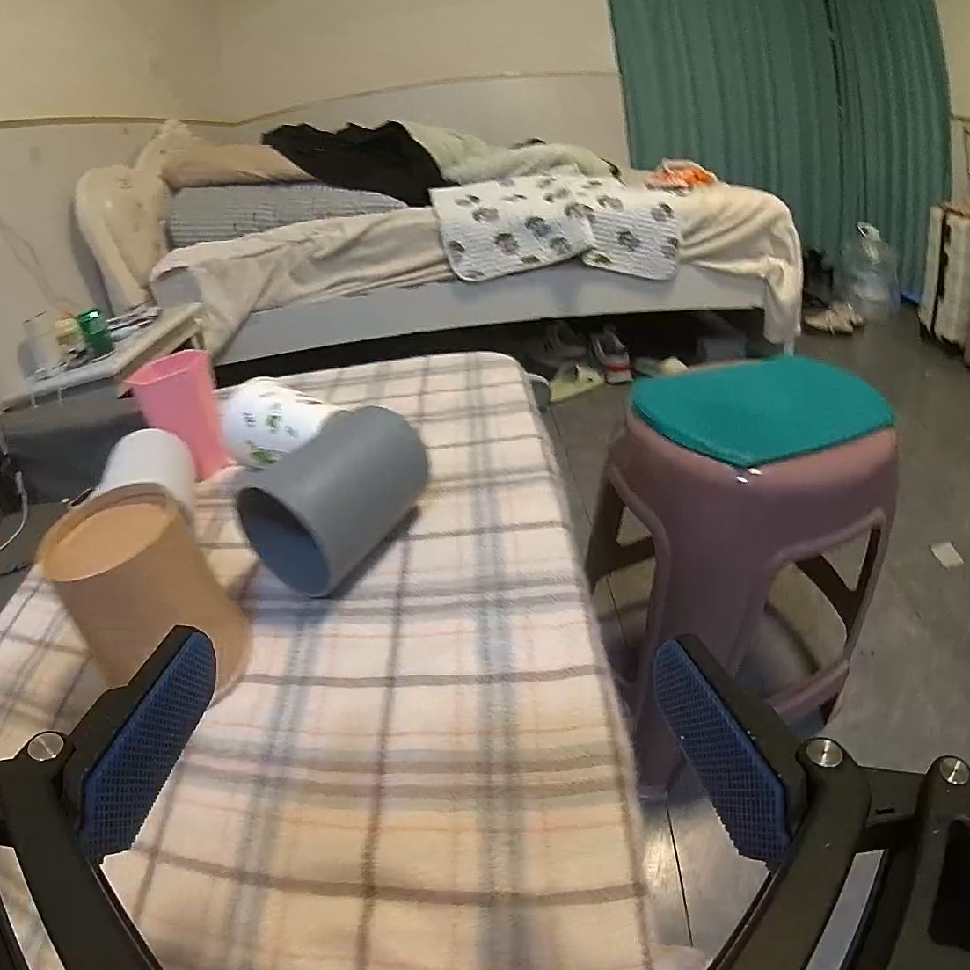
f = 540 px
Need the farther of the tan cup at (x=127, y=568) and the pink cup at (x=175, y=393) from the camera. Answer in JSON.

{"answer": "pink cup"}

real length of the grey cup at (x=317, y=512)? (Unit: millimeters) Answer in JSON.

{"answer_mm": 117}

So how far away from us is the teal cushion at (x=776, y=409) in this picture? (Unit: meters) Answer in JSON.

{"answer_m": 0.469}

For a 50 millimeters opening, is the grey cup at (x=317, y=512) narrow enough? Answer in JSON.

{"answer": false}

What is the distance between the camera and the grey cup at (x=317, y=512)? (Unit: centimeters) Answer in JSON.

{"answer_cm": 25.4}

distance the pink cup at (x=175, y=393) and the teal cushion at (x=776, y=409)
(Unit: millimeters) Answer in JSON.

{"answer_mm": 551}

